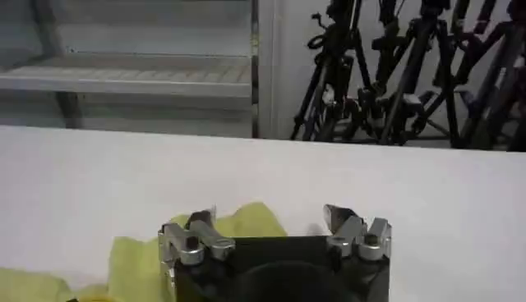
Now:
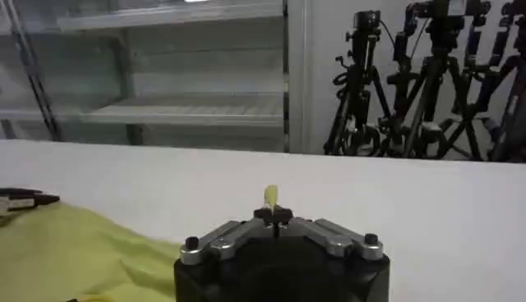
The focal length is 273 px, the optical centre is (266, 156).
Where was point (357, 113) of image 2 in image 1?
[336, 83]
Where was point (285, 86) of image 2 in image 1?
[254, 49]
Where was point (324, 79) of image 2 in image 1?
[296, 41]
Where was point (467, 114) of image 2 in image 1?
[450, 86]
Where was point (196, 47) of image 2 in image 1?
out of view
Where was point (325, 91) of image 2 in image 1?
[296, 56]
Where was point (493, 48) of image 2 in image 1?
[479, 14]
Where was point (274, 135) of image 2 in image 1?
[240, 107]
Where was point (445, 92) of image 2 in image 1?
[429, 61]
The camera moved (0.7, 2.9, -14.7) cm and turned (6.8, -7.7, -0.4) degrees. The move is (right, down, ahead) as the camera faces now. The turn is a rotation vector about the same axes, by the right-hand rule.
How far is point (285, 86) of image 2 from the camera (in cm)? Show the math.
Match in image 1: (254, 49)
Lens distortion: small
With the camera's turn undone = (254, 49) rotated by (-6.8, 7.7, 0.4) degrees = (291, 85)
Shift in x = 291 - 285 = 6 px, too small to triangulate
Depth by eye ≈ 82.9 cm
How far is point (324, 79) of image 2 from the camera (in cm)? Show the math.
Match in image 1: (296, 41)
Lens distortion: small
With the camera's turn undone = (296, 41) rotated by (-6.8, 7.7, 0.4) degrees = (333, 76)
Shift in x = 333 - 324 = 9 px, too small to triangulate
Depth by eye ≈ 134.1 cm
